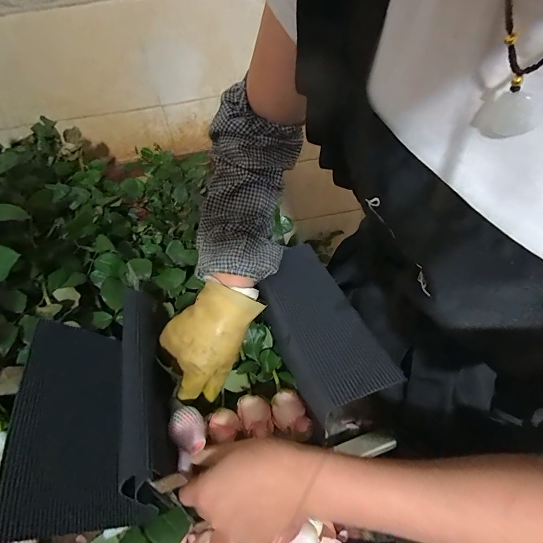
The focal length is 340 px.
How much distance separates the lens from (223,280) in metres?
0.38

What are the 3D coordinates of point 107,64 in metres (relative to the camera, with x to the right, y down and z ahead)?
(-0.492, -0.620, 1.019)

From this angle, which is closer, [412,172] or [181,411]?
[412,172]

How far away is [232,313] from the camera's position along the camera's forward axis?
37.3 centimetres

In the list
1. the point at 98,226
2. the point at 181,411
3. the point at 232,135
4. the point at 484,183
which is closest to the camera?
the point at 484,183

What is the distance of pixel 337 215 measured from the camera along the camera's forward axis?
4.895ft

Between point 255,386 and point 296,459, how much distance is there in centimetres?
15.8

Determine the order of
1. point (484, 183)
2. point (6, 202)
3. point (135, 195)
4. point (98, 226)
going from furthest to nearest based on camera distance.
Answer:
point (135, 195) > point (98, 226) > point (6, 202) > point (484, 183)

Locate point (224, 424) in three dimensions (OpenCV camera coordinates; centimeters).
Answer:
(-5.1, 16.5, 36.7)

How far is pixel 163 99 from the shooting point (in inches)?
41.26

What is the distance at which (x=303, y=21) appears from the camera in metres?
0.22

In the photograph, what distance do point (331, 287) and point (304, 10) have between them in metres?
0.26

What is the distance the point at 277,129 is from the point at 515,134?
0.879 ft

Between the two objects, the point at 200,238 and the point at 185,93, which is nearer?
the point at 200,238

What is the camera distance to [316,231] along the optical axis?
1479 millimetres

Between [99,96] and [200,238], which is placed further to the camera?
[99,96]

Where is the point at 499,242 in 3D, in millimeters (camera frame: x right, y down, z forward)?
(112, -14, 167)

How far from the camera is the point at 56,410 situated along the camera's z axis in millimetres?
349

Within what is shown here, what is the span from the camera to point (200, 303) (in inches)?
14.92

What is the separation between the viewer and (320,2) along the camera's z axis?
0.21 metres

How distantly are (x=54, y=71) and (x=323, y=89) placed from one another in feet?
3.48

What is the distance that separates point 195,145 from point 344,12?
100.7 centimetres

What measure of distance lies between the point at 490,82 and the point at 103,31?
3.771 feet
